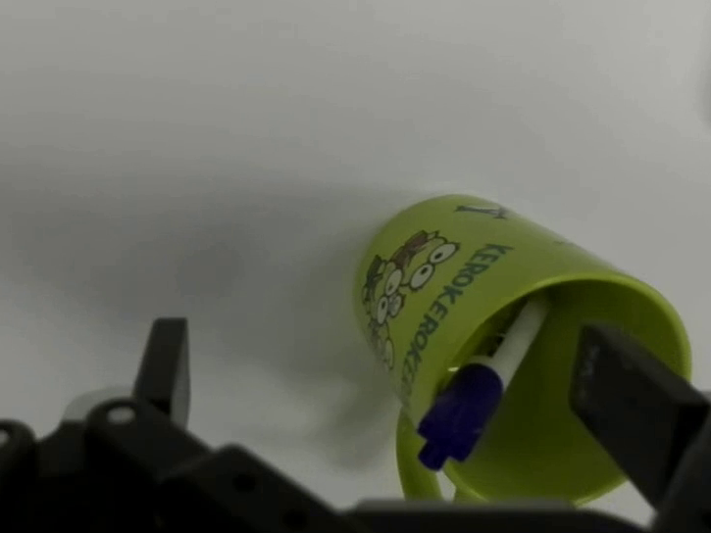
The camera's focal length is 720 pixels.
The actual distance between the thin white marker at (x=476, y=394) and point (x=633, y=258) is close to six inches.
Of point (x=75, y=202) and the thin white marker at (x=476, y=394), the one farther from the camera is point (x=75, y=202).
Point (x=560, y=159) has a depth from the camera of twelve inches.
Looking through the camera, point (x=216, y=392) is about twelve inches away.
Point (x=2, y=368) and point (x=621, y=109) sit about eleven inches from each other.
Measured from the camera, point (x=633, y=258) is thirteen inches away.
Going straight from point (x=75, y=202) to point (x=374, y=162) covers five inches.
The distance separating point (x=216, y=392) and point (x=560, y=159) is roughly seven inches.
